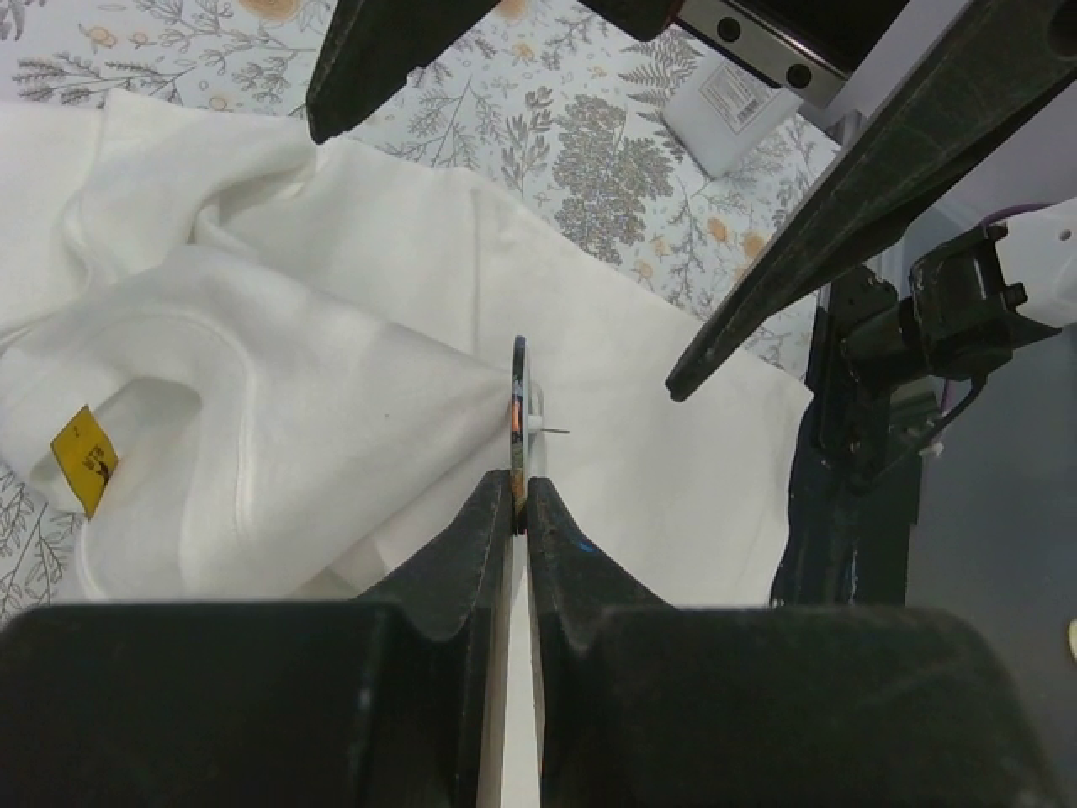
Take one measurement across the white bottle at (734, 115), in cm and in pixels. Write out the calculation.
Physical size ≈ 7.2 cm
Opposite edges: (696, 72), (759, 142)
Size in pixels = √((759 − 696)² + (142 − 72)²) = 94 px
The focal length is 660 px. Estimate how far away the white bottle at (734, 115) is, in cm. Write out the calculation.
Distance = focal length × physical size / size in pixels = 660 × 7.2 / 94 = 50.6 cm
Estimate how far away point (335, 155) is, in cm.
39.2
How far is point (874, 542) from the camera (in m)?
0.495
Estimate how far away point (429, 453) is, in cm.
17.9
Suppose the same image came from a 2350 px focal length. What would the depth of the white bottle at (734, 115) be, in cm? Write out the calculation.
Distance = focal length × physical size / size in pixels = 2350 × 7.2 / 94 = 180.0 cm
